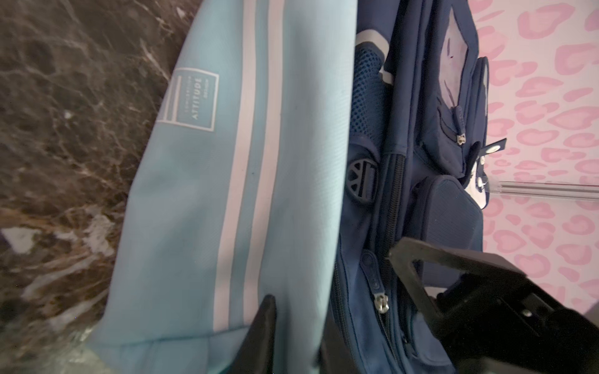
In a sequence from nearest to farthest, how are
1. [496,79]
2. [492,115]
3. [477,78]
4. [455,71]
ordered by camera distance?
1. [455,71]
2. [477,78]
3. [496,79]
4. [492,115]

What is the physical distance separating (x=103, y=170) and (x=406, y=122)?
0.19 metres

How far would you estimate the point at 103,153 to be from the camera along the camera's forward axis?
9.4cm

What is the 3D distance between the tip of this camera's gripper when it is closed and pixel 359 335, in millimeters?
96

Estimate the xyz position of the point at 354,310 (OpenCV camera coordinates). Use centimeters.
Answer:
(4.6, 8.6, 15.5)

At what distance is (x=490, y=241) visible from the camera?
718 millimetres

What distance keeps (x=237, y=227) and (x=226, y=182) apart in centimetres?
2.2

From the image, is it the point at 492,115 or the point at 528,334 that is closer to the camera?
the point at 528,334

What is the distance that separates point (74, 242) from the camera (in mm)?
90

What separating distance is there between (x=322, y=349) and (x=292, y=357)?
0.053 feet

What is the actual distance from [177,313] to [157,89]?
0.10 metres

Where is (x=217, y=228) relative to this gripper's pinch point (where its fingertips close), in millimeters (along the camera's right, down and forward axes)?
(-37, -31, 12)

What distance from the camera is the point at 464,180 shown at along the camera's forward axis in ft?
0.80

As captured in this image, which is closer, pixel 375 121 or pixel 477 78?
pixel 375 121

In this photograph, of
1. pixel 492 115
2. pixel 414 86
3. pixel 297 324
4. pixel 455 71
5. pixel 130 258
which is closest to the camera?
pixel 297 324

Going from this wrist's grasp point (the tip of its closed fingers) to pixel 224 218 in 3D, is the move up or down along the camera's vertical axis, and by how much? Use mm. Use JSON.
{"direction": "up", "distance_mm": 36}

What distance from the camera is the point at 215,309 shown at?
0.10 m

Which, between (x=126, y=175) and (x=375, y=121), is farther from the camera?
(x=375, y=121)

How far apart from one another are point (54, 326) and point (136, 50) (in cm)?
11.9

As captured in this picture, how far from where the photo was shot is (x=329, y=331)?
7.0 cm

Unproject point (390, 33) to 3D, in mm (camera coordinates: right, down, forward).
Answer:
(76, -111, 161)

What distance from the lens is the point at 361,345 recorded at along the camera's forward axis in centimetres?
15.5

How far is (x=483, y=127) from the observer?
11.70 inches

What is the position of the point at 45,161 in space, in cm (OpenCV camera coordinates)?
(-9.7, -1.0, 8.3)

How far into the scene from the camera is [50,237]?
8.5cm

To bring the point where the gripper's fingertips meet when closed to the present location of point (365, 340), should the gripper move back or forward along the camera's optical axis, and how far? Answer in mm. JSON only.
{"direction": "forward", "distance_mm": 62}

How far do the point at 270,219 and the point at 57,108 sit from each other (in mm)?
97
